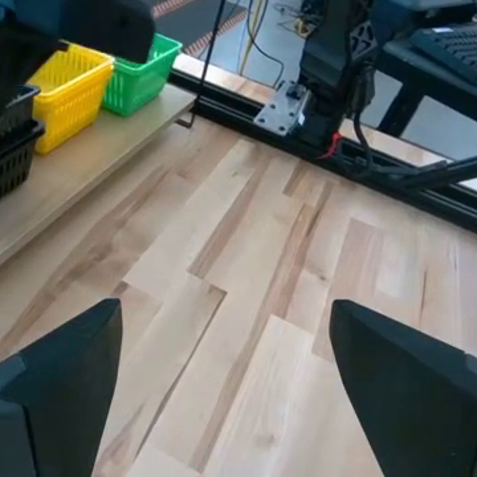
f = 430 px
- Is the green basket at (x=137, y=84) closest to the right or left edge of the photo?
- left
- I want a half-size crop that includes the part of the green basket at (x=137, y=84). Which half do I discard, right or left?
- right
